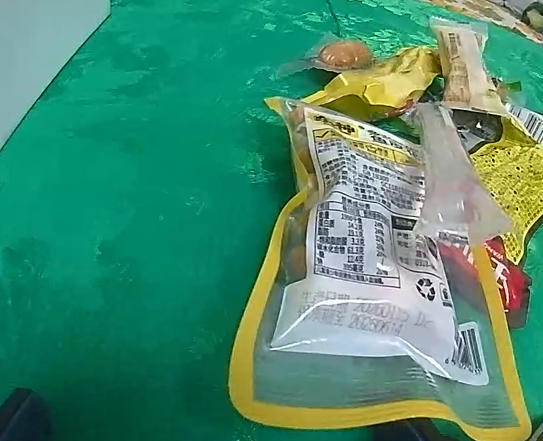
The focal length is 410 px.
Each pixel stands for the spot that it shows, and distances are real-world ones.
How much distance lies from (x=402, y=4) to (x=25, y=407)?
54.0cm

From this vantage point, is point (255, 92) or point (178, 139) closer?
point (178, 139)

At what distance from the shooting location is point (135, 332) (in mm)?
123

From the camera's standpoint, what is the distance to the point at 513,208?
175 millimetres

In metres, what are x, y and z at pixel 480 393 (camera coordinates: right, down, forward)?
(0.067, 0.050, 0.108)

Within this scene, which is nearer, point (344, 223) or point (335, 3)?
point (344, 223)

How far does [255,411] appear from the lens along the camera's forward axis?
0.091m

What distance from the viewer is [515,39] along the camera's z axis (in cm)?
47.4

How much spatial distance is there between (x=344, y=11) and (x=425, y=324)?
0.364 m

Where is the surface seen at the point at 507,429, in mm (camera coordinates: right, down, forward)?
(76, 60, 100)

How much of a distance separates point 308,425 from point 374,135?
123 mm

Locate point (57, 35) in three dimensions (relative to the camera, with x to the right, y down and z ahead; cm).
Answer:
(-13.5, -13.0, 23.0)

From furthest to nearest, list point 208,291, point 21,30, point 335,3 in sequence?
point 335,3
point 21,30
point 208,291

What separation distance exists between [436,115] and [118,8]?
1.042 ft

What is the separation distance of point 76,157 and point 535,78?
449 mm

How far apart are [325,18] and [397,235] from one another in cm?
29.9

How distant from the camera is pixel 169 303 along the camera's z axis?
132 millimetres

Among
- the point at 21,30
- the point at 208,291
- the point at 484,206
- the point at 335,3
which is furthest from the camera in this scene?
the point at 335,3

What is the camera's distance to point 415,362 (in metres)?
0.108

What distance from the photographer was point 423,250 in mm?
131

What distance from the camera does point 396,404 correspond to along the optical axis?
0.316 feet

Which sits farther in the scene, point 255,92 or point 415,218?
point 255,92

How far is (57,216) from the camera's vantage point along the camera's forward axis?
0.504 ft
